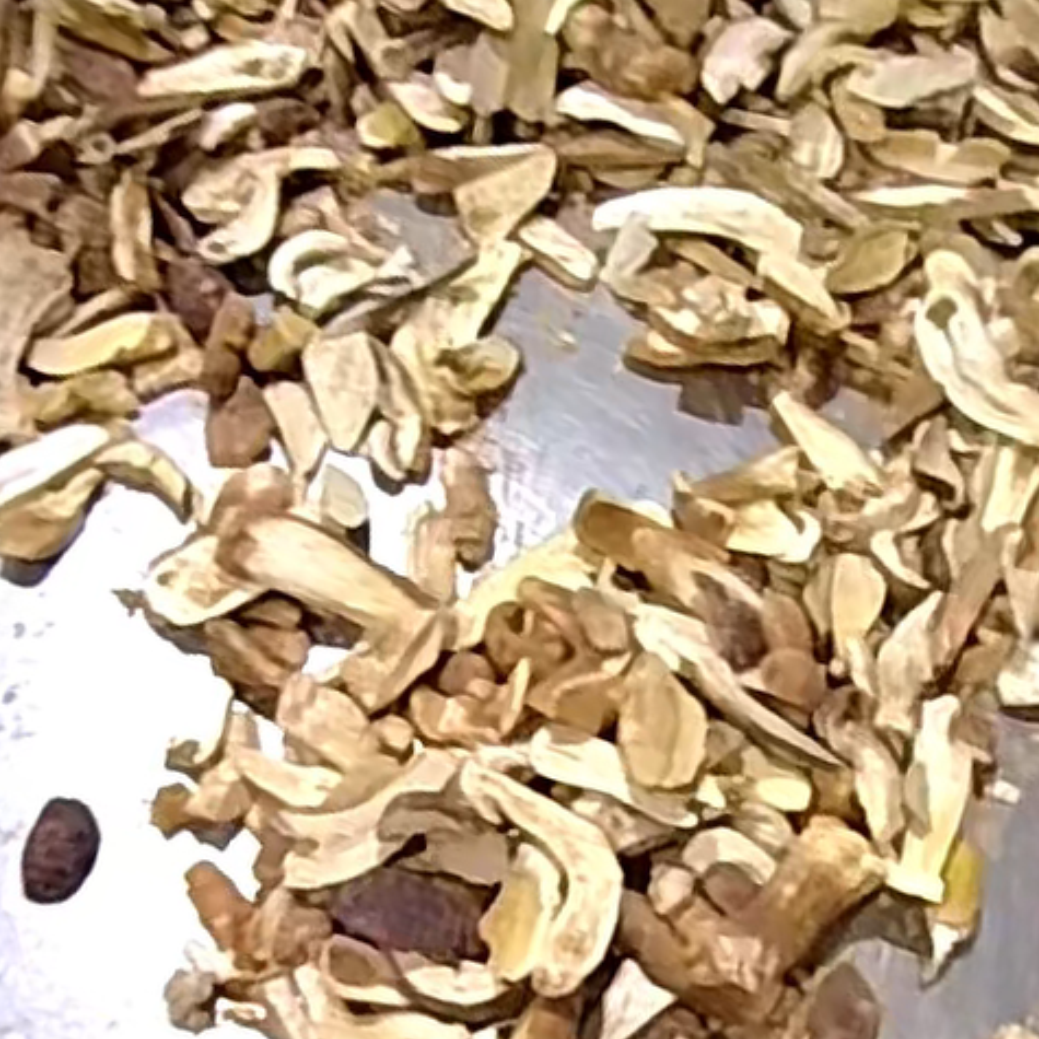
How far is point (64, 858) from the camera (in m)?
0.36
